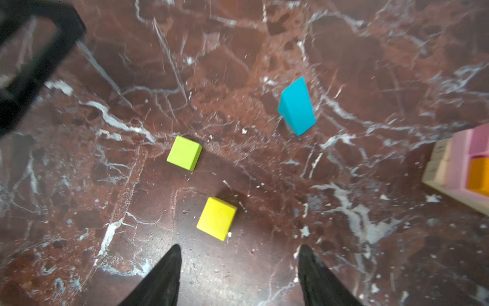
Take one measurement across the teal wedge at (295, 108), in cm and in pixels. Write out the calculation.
Physical span ≈ 5.7 cm
Edge pixels: (289, 86), (302, 134)
Apparent span = √((302 − 289)² + (134 − 86)²) = 50 px
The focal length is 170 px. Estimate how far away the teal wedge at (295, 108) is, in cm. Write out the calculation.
Distance from the camera = focal length × physical span ÷ apparent span = 170 × 5.7 ÷ 50 = 19.4 cm
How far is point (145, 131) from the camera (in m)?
0.225
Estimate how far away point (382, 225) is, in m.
0.186
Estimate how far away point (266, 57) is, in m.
0.236
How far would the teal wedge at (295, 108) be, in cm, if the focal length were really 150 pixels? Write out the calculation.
Distance from the camera = focal length × physical span ÷ apparent span = 150 × 5.7 ÷ 50 = 17.1 cm
